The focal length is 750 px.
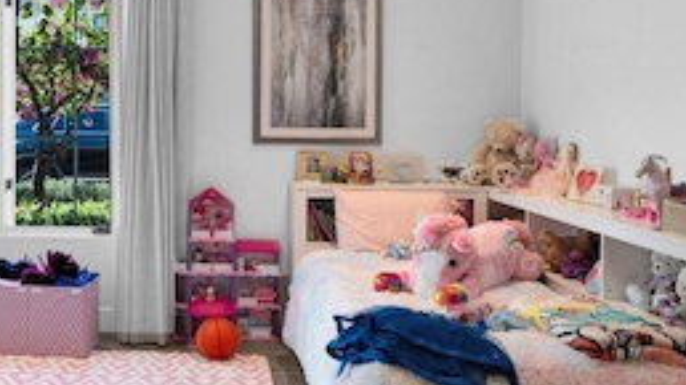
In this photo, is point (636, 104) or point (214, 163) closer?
point (636, 104)

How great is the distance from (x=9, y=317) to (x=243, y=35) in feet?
6.73

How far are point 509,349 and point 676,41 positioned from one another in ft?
4.51

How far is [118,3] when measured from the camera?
413 centimetres

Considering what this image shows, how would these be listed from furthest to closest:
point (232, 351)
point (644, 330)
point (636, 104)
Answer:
point (232, 351) > point (636, 104) > point (644, 330)

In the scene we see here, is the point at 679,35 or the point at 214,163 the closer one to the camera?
the point at 679,35

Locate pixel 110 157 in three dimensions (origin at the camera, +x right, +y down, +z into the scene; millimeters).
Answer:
(-1407, -201, 4396)

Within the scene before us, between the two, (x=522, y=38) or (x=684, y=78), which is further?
(x=522, y=38)

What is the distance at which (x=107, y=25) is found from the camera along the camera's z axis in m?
4.33

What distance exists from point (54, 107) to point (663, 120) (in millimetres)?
3175

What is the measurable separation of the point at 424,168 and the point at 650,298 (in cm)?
170

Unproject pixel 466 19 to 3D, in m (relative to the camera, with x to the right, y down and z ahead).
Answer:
(0.69, -1.02, 4.56)

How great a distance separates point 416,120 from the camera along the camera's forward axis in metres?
4.58

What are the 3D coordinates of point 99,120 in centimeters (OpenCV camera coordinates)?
(-148, -43, 440)

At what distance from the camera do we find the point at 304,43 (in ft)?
14.5

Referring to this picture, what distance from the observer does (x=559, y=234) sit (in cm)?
392

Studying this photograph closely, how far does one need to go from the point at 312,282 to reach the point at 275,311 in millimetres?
813

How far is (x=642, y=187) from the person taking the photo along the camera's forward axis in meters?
3.10

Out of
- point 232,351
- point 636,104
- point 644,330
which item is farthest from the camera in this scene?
point 232,351

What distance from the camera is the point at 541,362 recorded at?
2.61 meters

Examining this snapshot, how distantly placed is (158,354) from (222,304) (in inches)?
17.3

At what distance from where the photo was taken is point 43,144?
438 cm

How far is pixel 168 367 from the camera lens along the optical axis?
3921 millimetres
